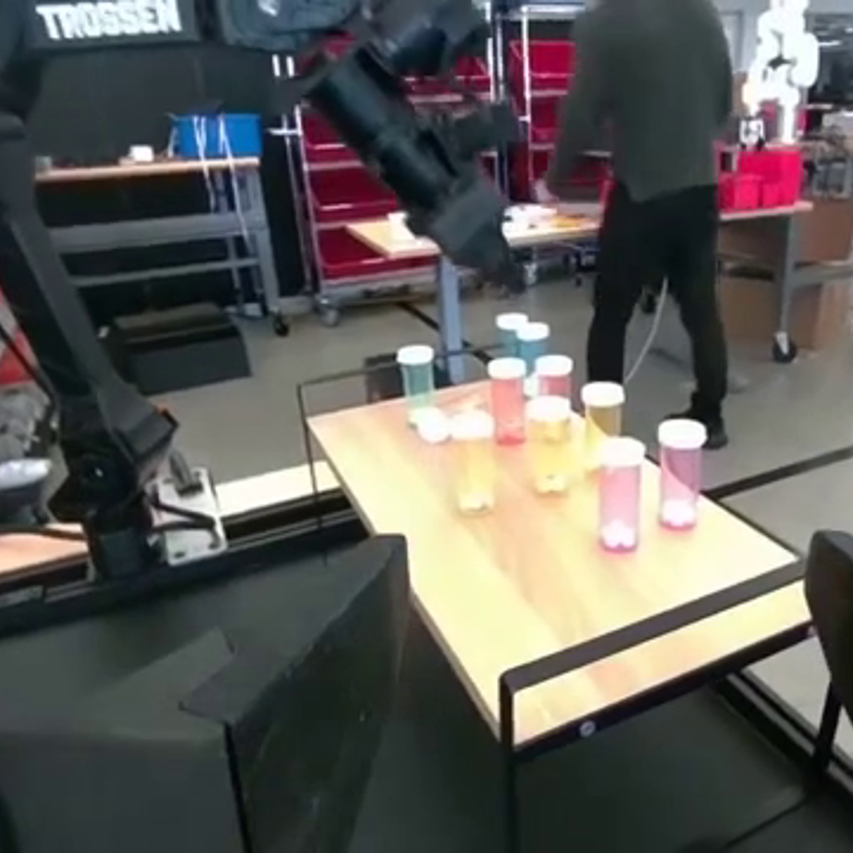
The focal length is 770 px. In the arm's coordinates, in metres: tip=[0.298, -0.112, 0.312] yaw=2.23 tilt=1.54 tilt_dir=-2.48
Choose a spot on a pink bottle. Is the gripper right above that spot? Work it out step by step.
Pink bottle: pixel (683, 434)
Going straight down, the gripper lands: below the picture
Gap right in the picture ≈ 0.069 m
Gap up in the picture ≈ 0.310 m
Picture right, in the arm's axes = (cos(yaw), sin(yaw)) = (cos(2.23), sin(2.23)) = (-0.612, 0.790)
Picture up, in the arm's axes = (-sin(yaw), cos(yaw)) = (-0.790, -0.612)
Move = gap right * picture right + gap up * picture up = 0.069 * (-0.612, 0.790) + 0.310 * (-0.790, -0.612) = (-0.287, -0.135) m
Goal = tip + move = (0.298, -0.112) + (-0.287, -0.135) = (0.011, -0.247) m
Distance to move = sqrt((-0.287)^2 + (-0.135)^2) = 0.317 m
Lined up (within 0.02 m)? 0.317 >= 0.02, so no
